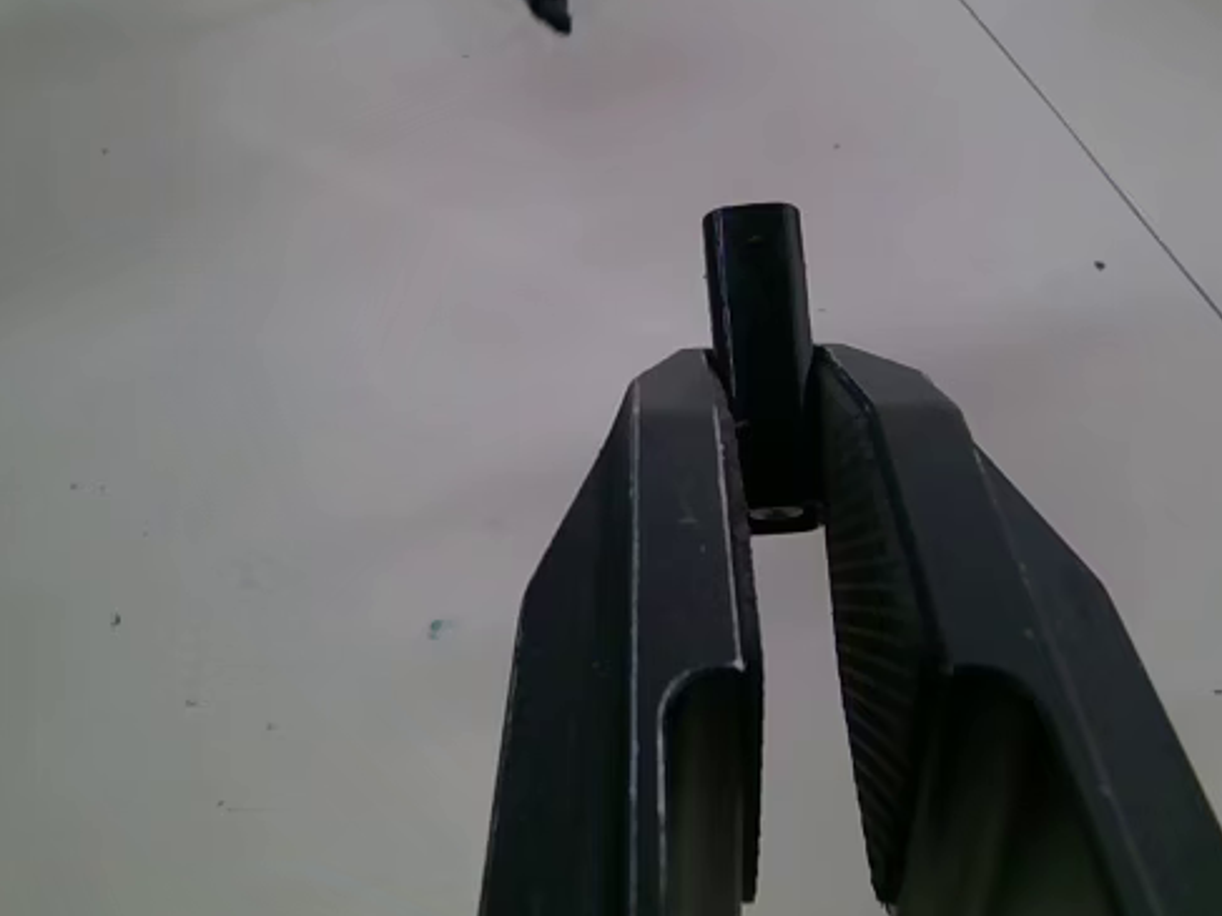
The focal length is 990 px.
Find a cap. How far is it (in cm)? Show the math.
Pixel: (761, 302)
Edges: (749, 204), (780, 531)
Span in pixels = √((780 - 749)² + (531 - 204)²) = 328 px
True span ≈ 3.4 cm
Distance = focal length · true span / span in pixels = 990 · 3.4 / 328 = 10.3 cm
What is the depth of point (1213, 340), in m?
0.249
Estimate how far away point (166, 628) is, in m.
0.177
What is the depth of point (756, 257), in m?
0.103
